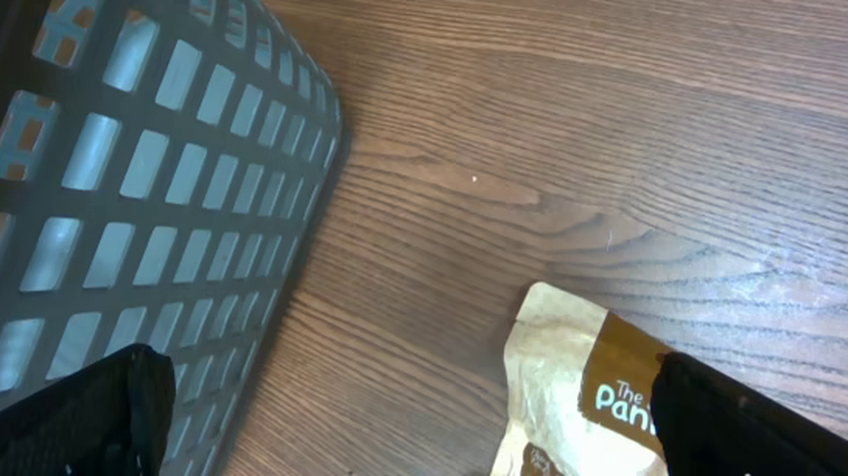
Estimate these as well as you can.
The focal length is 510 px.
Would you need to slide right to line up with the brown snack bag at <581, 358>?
Yes.
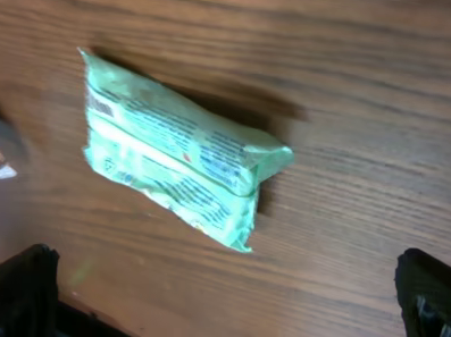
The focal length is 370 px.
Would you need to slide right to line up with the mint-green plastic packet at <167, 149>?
No.
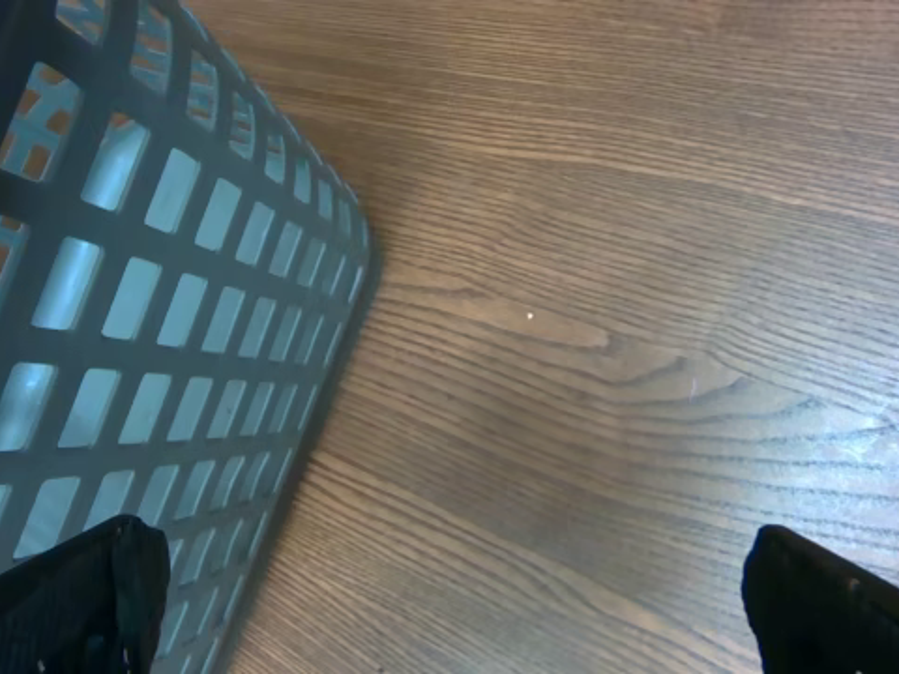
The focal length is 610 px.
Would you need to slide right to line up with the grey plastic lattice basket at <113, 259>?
No.
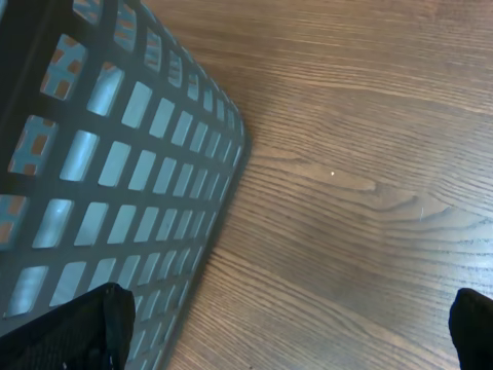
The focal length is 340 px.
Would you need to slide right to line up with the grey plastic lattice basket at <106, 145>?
No.
